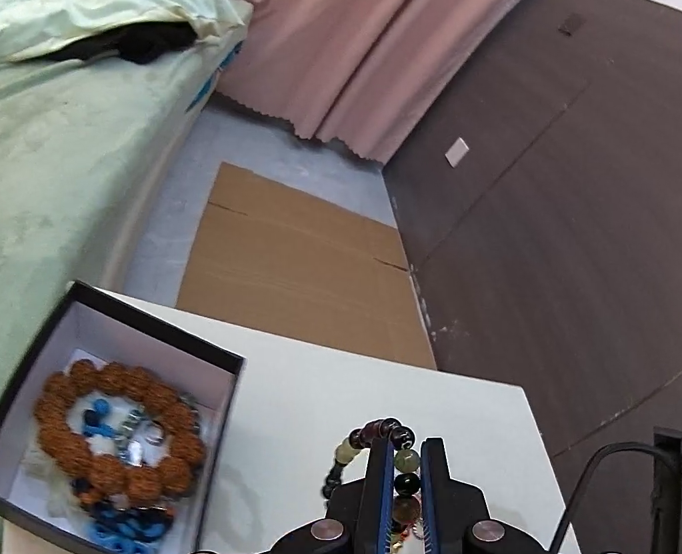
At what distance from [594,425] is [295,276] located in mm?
772

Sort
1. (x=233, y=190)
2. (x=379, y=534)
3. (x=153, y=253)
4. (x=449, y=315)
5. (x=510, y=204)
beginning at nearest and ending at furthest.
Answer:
(x=379, y=534) < (x=153, y=253) < (x=510, y=204) < (x=449, y=315) < (x=233, y=190)

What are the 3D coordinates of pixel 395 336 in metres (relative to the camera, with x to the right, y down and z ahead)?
(0.144, 0.157, 1.074)

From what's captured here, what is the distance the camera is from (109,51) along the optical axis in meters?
0.478

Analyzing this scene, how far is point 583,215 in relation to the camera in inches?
30.82

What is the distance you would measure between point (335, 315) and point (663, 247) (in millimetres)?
760

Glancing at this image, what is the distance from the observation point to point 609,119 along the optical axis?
77.9 cm

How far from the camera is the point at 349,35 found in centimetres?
128.3

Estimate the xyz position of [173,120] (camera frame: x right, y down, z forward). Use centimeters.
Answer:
(-27.9, -26.4, 60.5)

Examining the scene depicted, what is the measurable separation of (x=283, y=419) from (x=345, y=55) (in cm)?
138.7

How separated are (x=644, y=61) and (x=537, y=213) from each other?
1.696ft

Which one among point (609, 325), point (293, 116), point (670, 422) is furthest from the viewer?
point (293, 116)

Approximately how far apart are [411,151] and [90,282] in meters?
1.459

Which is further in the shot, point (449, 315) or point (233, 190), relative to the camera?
point (233, 190)

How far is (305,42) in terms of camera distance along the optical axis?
4.282 feet

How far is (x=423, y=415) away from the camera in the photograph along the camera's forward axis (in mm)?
312

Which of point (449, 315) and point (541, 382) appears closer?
point (541, 382)

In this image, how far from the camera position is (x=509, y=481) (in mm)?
299

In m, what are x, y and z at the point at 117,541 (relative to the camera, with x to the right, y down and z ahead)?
(-0.108, 0.111, 0.138)

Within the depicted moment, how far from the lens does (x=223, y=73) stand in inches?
53.35

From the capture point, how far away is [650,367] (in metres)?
0.546

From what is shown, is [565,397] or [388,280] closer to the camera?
[565,397]

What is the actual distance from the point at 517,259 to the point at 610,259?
25.9cm
